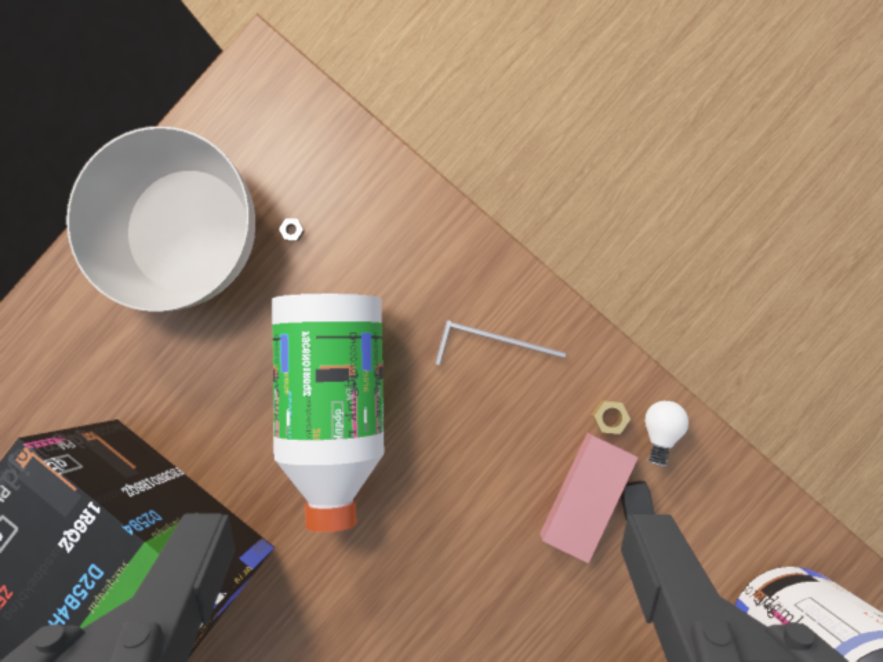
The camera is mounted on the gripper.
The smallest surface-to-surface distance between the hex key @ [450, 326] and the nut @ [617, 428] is 4 cm.
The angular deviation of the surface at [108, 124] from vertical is 0 degrees.
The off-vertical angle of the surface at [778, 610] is 0 degrees.
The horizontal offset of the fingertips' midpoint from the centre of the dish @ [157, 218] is 22 cm.
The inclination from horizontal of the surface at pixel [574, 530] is 0 degrees.
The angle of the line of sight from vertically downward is 4 degrees.
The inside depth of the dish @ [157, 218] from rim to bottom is 4 cm.
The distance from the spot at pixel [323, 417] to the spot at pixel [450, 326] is 10 cm.
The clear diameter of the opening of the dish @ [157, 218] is 11 cm.
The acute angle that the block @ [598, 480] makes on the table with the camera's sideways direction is 65 degrees.
